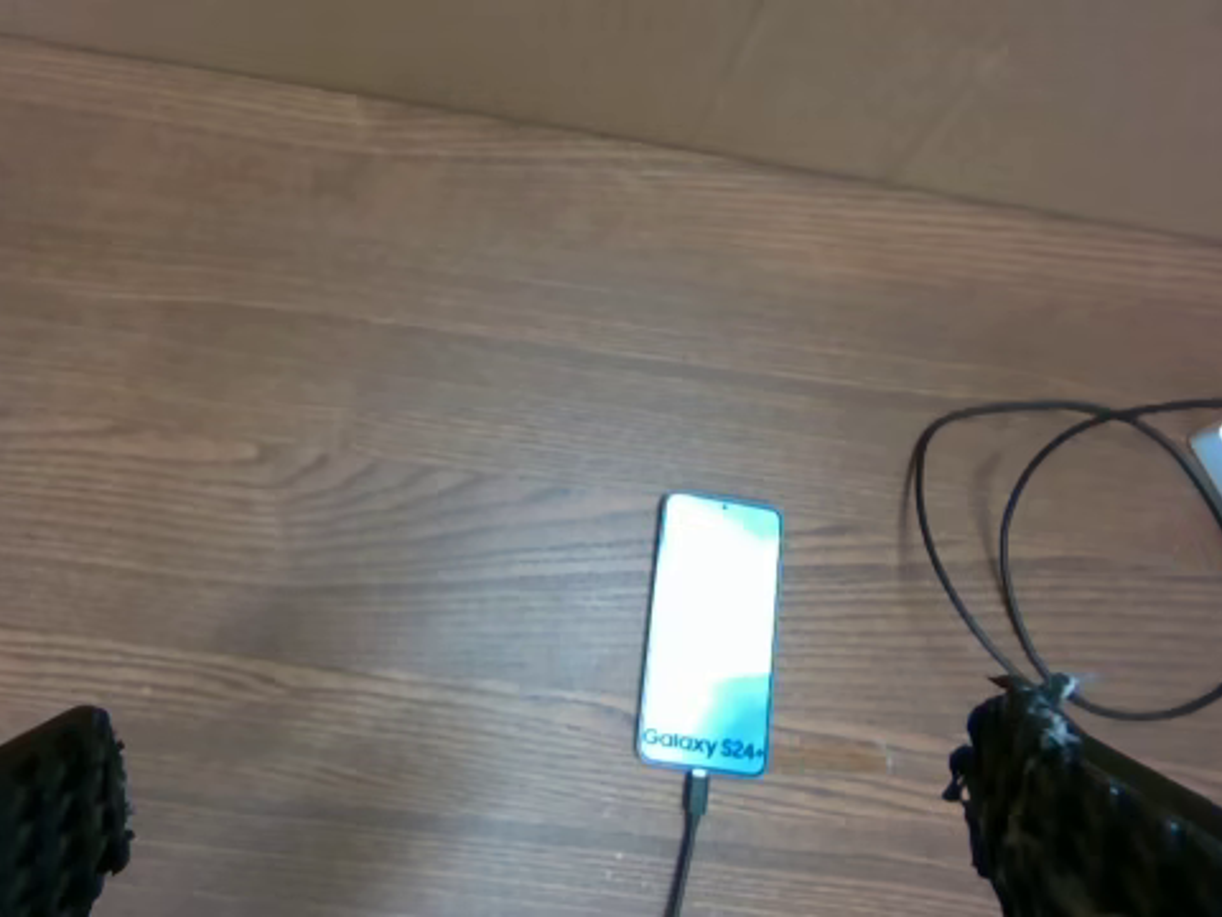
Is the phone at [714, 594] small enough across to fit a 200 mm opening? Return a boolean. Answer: True
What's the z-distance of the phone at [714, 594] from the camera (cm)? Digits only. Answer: 49.2
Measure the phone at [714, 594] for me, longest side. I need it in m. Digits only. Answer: 0.157
